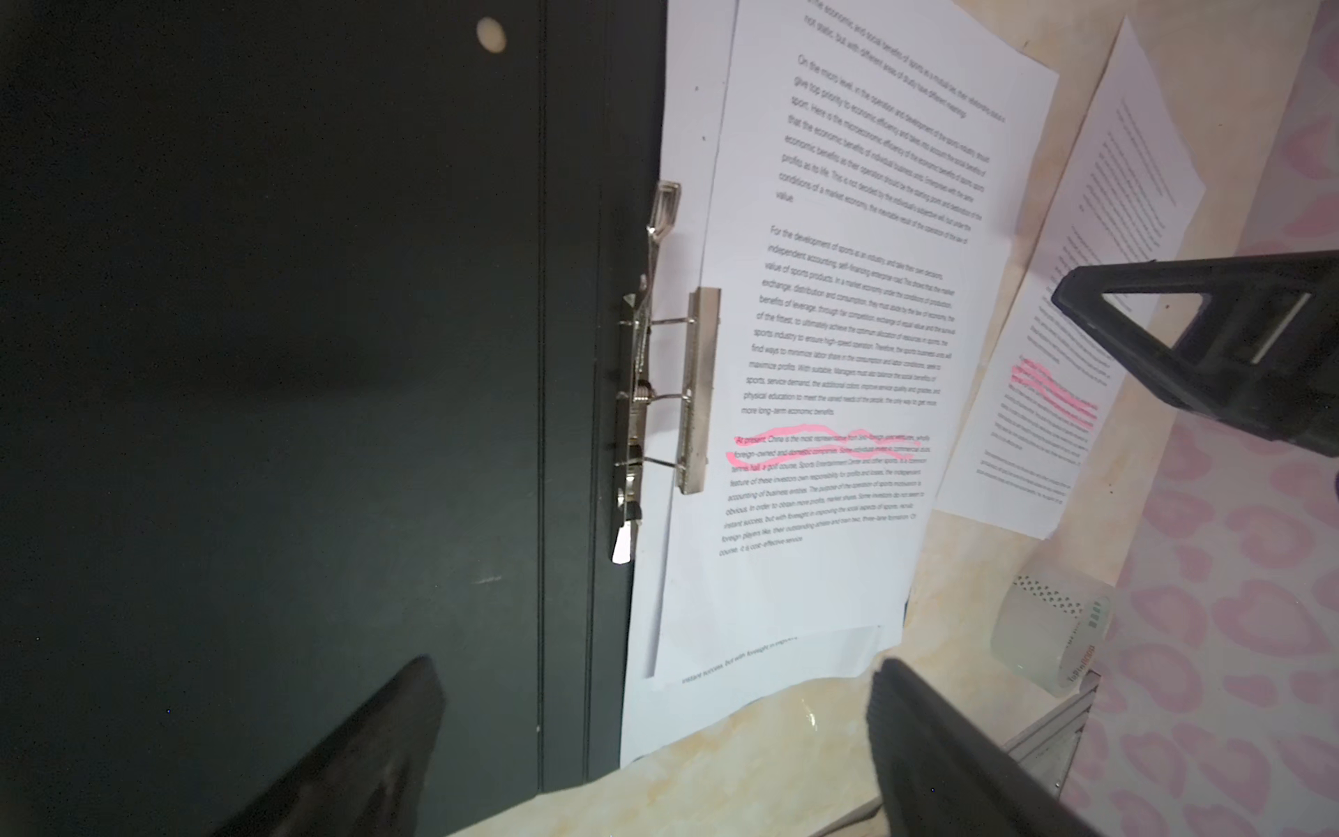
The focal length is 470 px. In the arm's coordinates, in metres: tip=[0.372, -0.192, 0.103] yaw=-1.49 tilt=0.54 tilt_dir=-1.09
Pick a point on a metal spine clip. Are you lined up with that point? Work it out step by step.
Metal spine clip: pixel (639, 393)
Spot straight below the gripper: (527, 507)
Gap right in the picture ≈ 0.040 m
Gap up in the picture ≈ 0.037 m
Picture right, in the arm's axes = (cos(yaw), sin(yaw)) = (cos(-1.49), sin(-1.49)) = (0.081, -0.997)
Picture up, in the arm's axes = (-sin(yaw), cos(yaw)) = (0.997, 0.081)
Move = gap right * picture right + gap up * picture up = 0.040 * (0.081, -0.997) + 0.037 * (0.997, 0.081) = (0.040, -0.037) m
New position = tip + move = (0.372, -0.192) + (0.040, -0.037) = (0.412, -0.229) m
Distance to move = sqrt(0.040^2 + (-0.037)^2) = 0.054 m
Lined up (within 0.02 m)? 0.054 >= 0.02, so no
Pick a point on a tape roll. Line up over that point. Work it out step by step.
Tape roll: pixel (1053, 620)
Spot straight below the gripper: (527, 507)
Gap right in the picture ≈ 0.400 m
Gap up in the picture ≈ -0.172 m
Picture right, in the arm's axes = (cos(yaw), sin(yaw)) = (cos(-1.49), sin(-1.49)) = (0.081, -0.997)
Picture up, in the arm's axes = (-sin(yaw), cos(yaw)) = (0.997, 0.081)
Move = gap right * picture right + gap up * picture up = 0.400 * (0.081, -0.997) + (-0.172) * (0.997, 0.081) = (-0.139, -0.413) m
New position = tip + move = (0.372, -0.192) + (-0.139, -0.413) = (0.233, -0.605) m
Distance to move = sqrt((-0.139)^2 + (-0.413)^2) = 0.436 m
Lined up before the move (within 0.02 m)? 0.436 >= 0.02, so no
